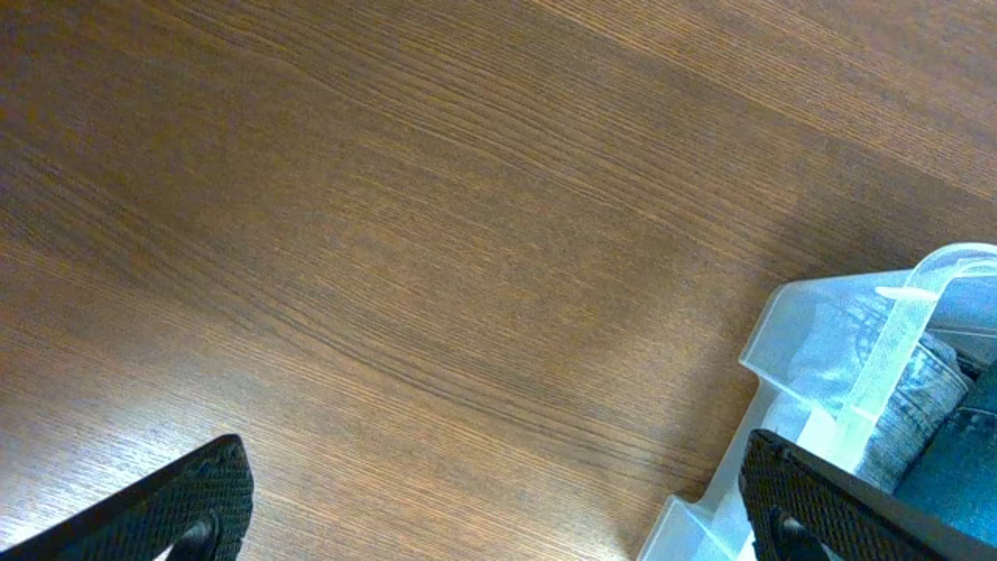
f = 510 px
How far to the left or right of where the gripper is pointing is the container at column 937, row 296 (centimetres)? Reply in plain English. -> Lining my fingers up with the container takes a sideways move of 18.5 centimeters to the right.
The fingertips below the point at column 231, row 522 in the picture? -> No.
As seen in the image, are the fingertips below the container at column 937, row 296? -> Yes.
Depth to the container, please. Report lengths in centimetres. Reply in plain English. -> The estimated depth of the container from the camera is 21.1 centimeters.
